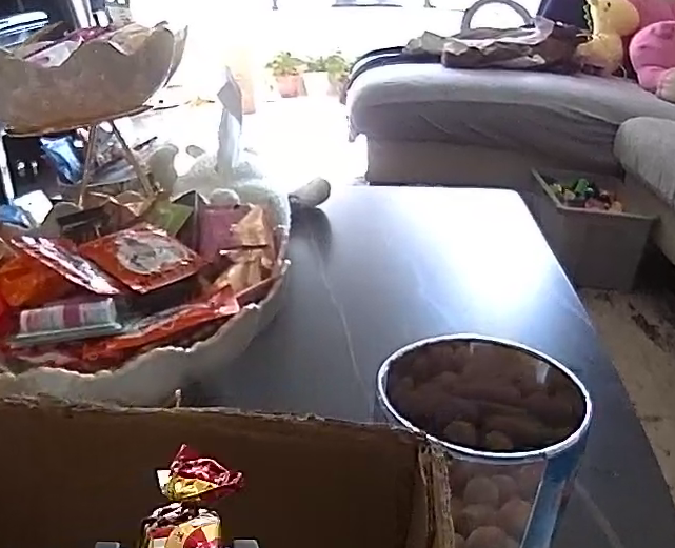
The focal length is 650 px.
Input: which of the point at (254, 426) and the point at (508, 33) does the camera see from farther away
Output: The point at (508, 33), it's more distant.
Input: Between the point at (629, 161) and the point at (554, 61), which is at greater depth?
Output: The point at (554, 61) is the more distant one.
Input: Which is farther from the spot the photo was taken from, the point at (395, 465) or the point at (527, 128)?
Output: That's the point at (527, 128).
Input: How far off is the point at (618, 99) from whoever took this picture? [meters]
Output: I'd say 1.68 m.
Input: Roughly how far is the point at (554, 61) from the point at (618, 99) in the actual scene? [meters]
Output: Roughly 0.34 m.
